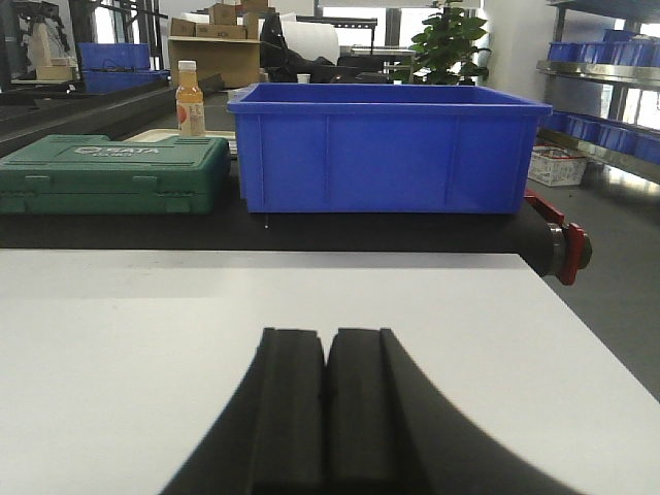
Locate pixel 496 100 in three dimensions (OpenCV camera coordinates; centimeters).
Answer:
(30.1, -23.4, 92.4)

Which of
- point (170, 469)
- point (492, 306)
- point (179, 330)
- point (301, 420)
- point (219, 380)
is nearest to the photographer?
point (301, 420)

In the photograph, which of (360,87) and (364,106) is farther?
(360,87)

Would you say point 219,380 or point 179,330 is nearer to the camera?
point 219,380

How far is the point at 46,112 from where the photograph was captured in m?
1.539

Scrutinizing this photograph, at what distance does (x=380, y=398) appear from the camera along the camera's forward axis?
92 mm

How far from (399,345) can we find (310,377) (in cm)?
2.7

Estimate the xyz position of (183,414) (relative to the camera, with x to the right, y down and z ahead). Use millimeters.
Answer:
(-123, 155, 432)

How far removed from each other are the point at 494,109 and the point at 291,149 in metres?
0.297

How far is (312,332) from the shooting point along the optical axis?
115 mm

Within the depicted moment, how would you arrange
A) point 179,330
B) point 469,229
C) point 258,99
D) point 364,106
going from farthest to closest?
point 258,99 > point 469,229 > point 364,106 > point 179,330

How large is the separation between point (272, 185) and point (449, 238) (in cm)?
28.0

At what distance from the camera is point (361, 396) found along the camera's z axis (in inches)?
3.62

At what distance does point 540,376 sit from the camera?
487 millimetres

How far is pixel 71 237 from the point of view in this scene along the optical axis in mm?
764

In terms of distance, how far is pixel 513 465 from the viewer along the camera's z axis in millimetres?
73

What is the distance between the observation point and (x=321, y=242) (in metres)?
0.768

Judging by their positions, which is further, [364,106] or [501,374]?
[364,106]

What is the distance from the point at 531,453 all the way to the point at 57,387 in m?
0.407

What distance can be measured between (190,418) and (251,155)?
432 millimetres

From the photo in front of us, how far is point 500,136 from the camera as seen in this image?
760mm

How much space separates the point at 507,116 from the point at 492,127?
0.026 m

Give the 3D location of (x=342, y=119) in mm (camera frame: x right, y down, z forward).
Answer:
(20, -162, 743)
